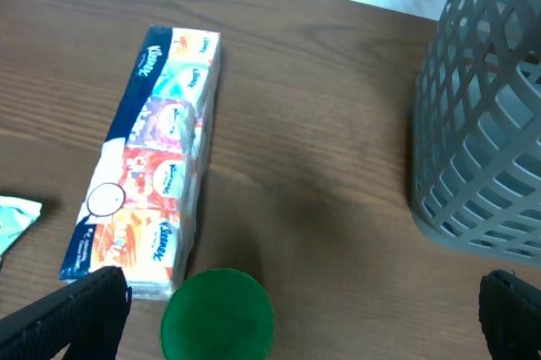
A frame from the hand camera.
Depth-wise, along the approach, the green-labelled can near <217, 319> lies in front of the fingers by 7.7 cm.
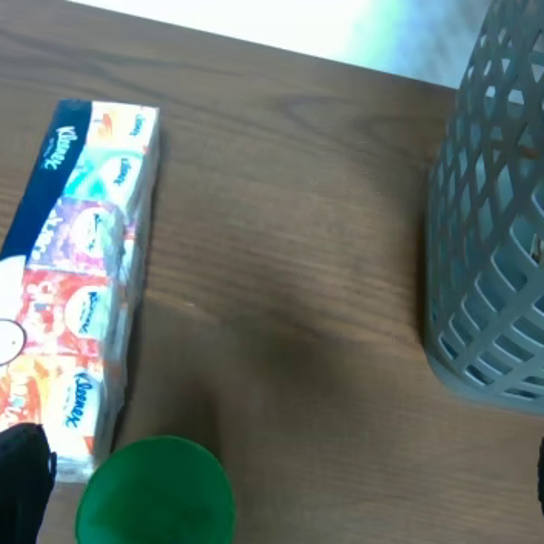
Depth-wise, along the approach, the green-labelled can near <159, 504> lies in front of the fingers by 7.6 cm.
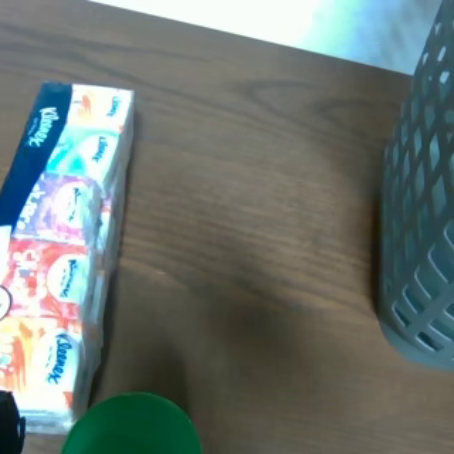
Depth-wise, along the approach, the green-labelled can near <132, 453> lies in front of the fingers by 7.9 cm.
